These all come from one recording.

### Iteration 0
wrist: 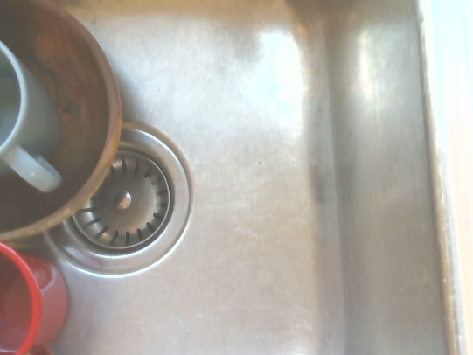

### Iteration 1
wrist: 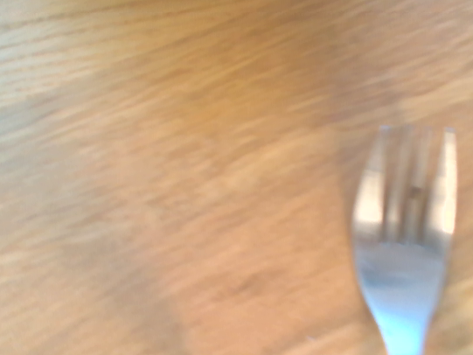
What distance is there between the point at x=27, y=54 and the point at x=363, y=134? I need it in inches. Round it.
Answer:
approximately 5 inches
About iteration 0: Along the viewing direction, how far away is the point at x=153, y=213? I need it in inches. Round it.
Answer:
approximately 16 inches
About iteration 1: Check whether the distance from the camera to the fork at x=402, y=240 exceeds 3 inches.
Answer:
yes
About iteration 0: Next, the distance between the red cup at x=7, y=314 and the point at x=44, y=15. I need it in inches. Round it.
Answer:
approximately 8 inches
